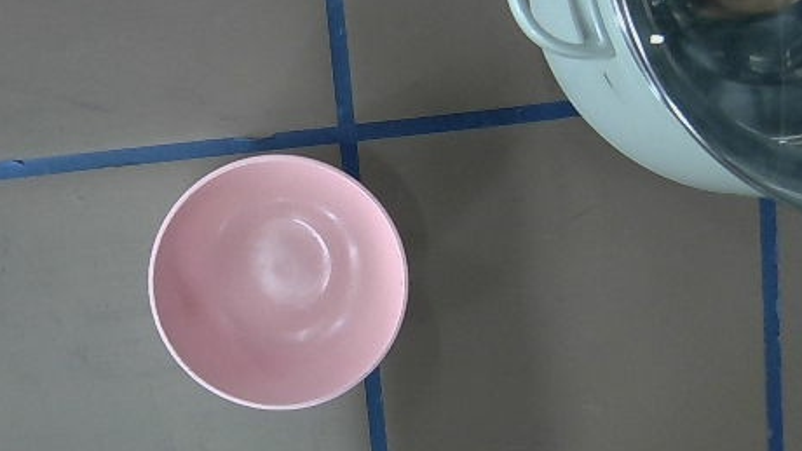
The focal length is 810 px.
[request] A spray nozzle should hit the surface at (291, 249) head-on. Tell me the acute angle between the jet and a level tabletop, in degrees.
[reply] 88
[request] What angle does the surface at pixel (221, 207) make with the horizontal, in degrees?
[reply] 56
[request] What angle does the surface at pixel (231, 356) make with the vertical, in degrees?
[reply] 24
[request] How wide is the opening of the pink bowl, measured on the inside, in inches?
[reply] 4.9
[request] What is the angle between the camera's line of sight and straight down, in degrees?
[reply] 9
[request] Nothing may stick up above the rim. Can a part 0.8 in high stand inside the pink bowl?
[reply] Yes
